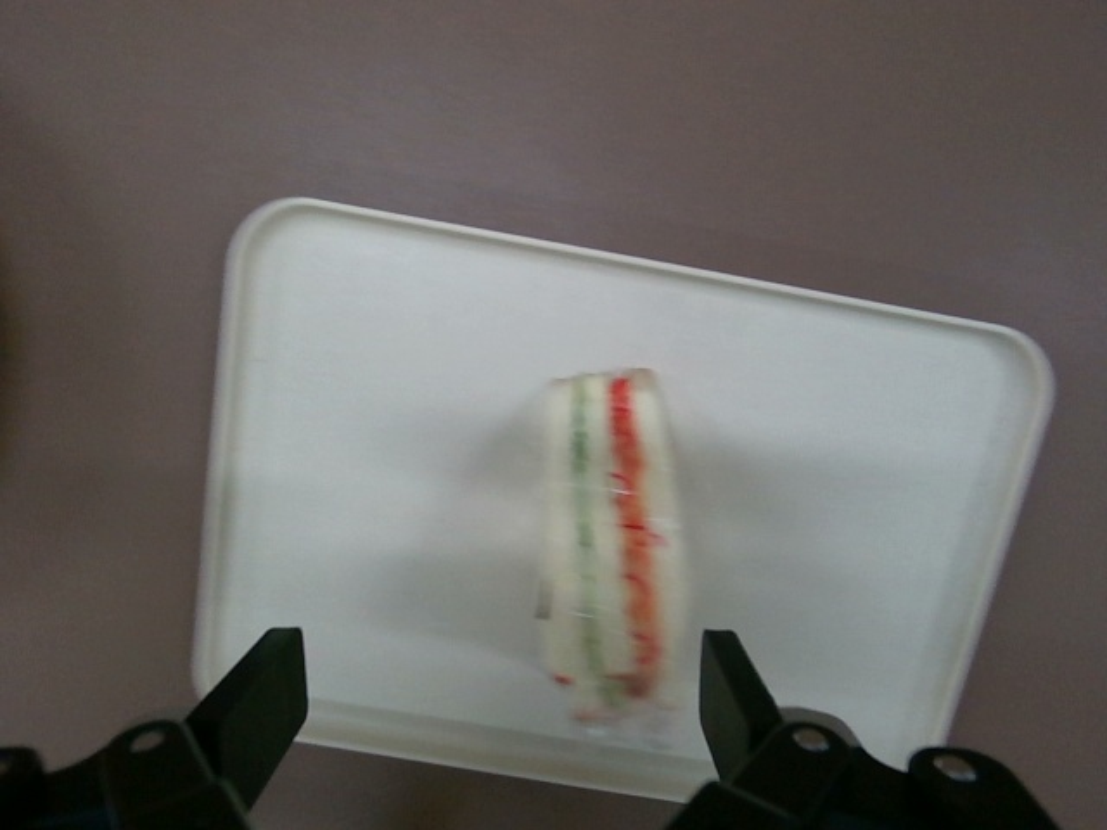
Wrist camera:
Claim one says the tray at [381, 485] is the smaller object; claim two says the sandwich is the smaller object. Which is right, claim two or claim one?
Claim two
Which vertical edge of the picture, right or left, is furthest from the tray at [381, 485]?
Right
If you need the longer item, which of the sandwich or the tray at [381, 485] should you not choose?
The sandwich
